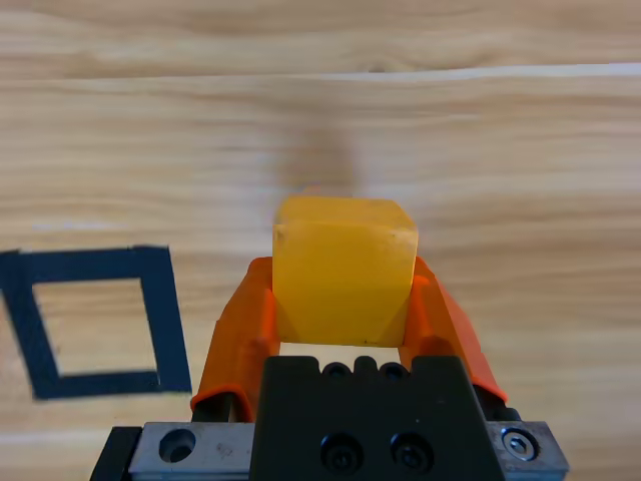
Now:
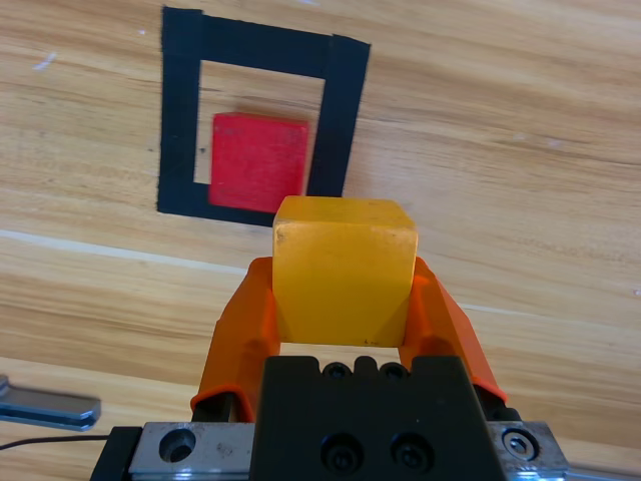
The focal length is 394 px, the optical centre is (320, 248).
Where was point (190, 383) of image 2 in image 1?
out of view
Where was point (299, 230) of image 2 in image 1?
moved
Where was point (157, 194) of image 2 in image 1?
[31, 389]
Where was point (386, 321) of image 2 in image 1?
moved
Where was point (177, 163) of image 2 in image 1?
[40, 363]
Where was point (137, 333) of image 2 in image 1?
out of view
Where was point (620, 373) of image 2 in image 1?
hidden
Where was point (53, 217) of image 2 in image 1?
out of view
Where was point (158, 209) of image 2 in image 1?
[36, 400]
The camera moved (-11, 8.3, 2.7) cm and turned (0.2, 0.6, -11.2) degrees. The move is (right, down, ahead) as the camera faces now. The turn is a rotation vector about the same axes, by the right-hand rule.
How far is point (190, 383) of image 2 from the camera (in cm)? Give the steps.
In image 1: out of view, so can't triangulate
Depth by eye ~ 26.4 cm
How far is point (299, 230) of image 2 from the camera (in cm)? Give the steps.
In image 1: it moved, so can't triangulate
Depth by eye ~ 11.6 cm
